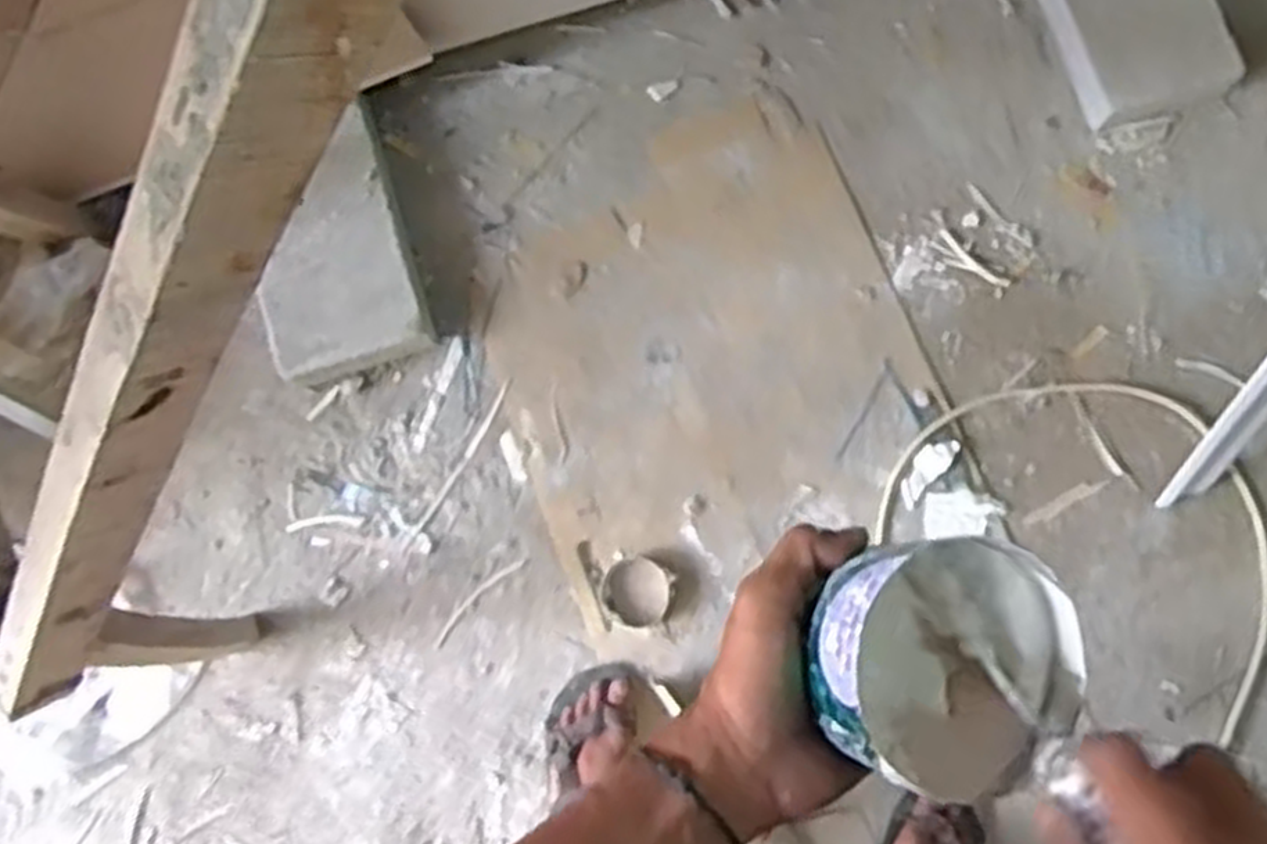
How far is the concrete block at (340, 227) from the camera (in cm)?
146.0
